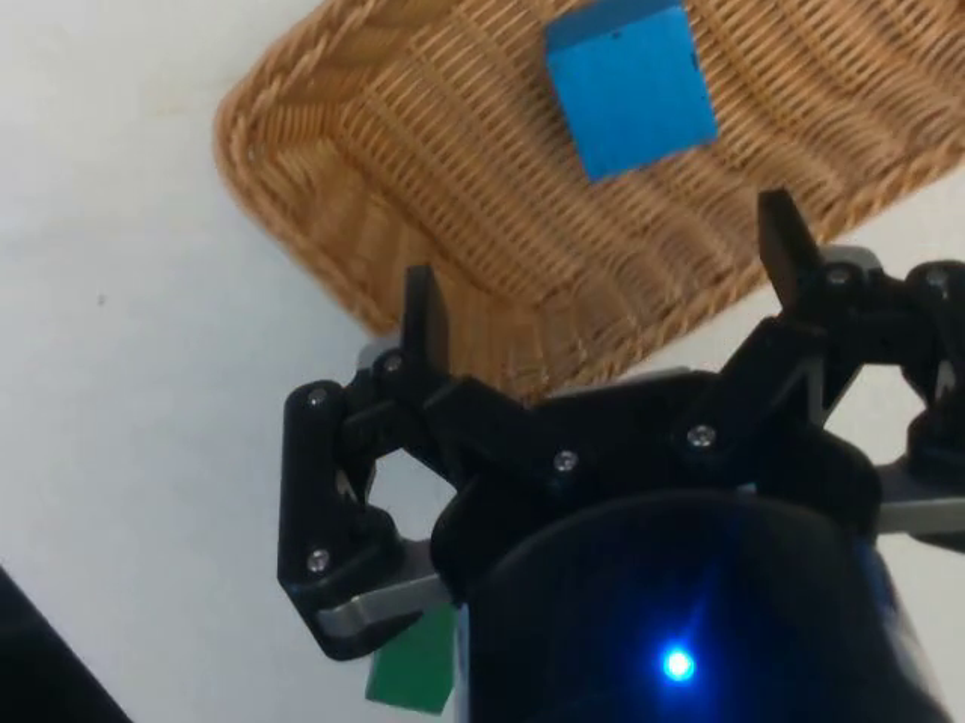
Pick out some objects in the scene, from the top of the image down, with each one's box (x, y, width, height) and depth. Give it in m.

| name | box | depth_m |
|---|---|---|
| brown wicker basket | [217, 0, 748, 398] | 0.399 |
| blue cube | [546, 0, 172, 181] | 0.329 |
| green block | [366, 606, 89, 109] | 0.551 |

